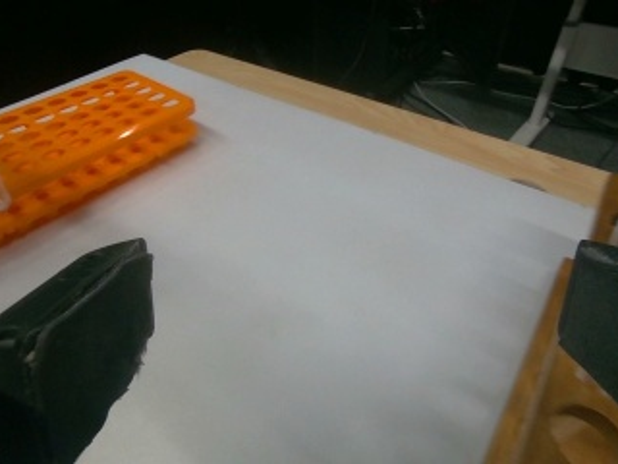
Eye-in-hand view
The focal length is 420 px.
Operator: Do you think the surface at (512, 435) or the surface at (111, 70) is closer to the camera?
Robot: surface at (512, 435)
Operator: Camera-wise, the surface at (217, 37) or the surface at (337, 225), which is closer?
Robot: surface at (337, 225)
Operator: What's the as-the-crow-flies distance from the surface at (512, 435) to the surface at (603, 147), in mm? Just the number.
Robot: 1683
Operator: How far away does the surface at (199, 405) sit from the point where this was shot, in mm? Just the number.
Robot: 232
